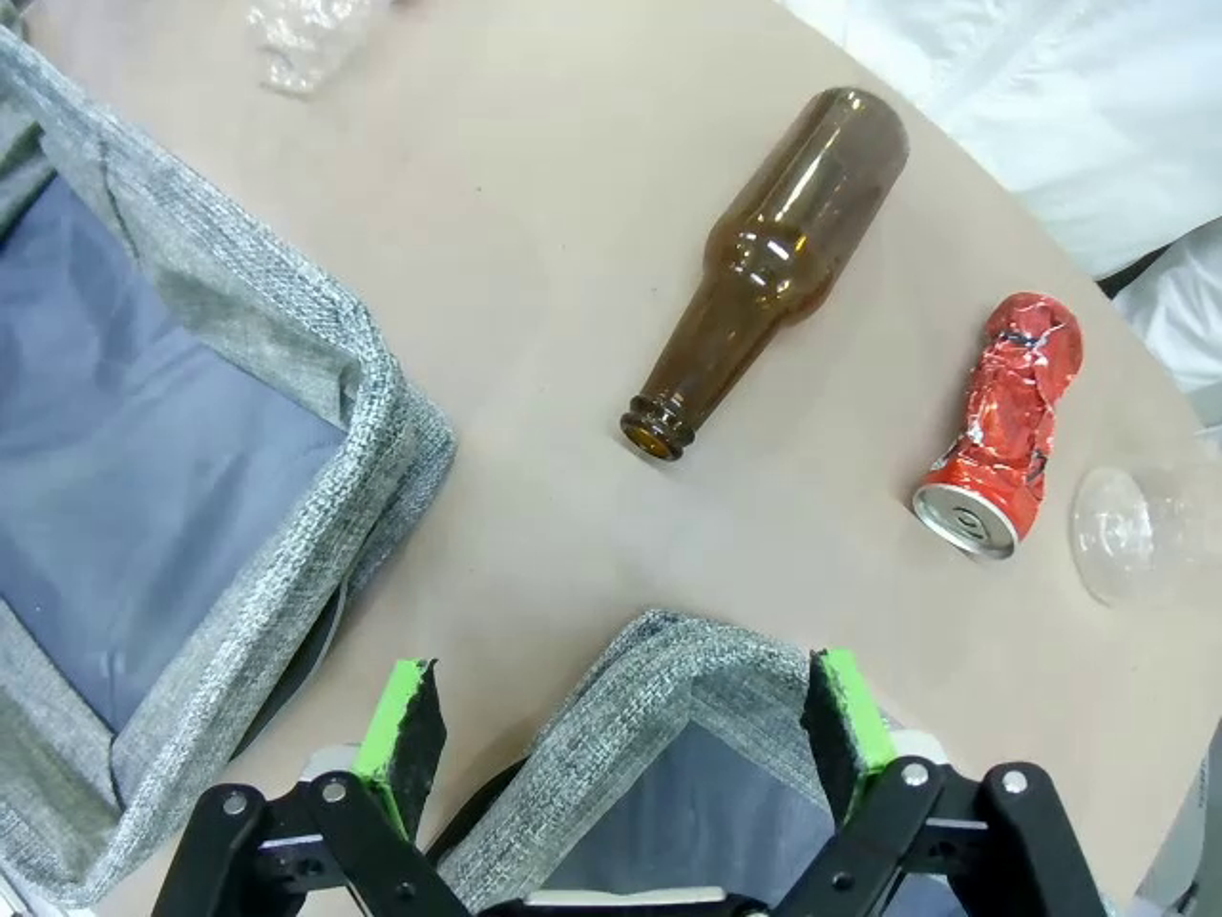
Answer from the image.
For my lab report, what is the width of the brown bottle? (Unit: centimetres) Round it. -> Side to side, the width of the brown bottle is about 5cm.
What is the distance between the camera and the brown bottle? (Unit: centimetres) Round it. -> Looking through the camera, the brown bottle is about 25cm away.
